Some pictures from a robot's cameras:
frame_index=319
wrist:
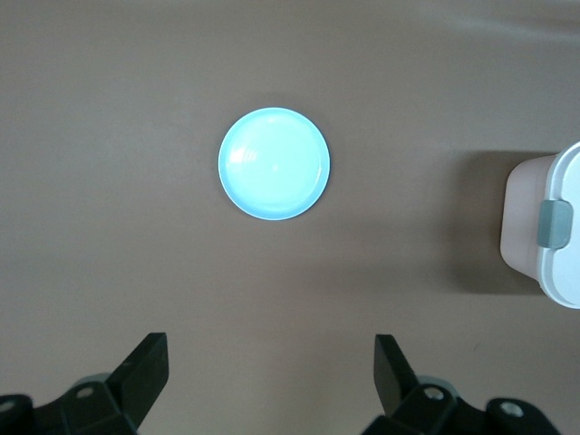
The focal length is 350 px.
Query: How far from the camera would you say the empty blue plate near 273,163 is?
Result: About 0.594 metres from the camera.
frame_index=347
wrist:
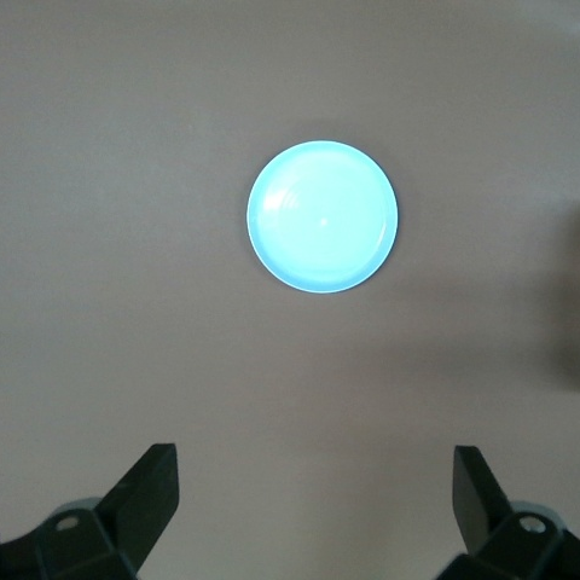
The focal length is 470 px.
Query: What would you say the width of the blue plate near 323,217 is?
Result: Something like 0.187 metres.
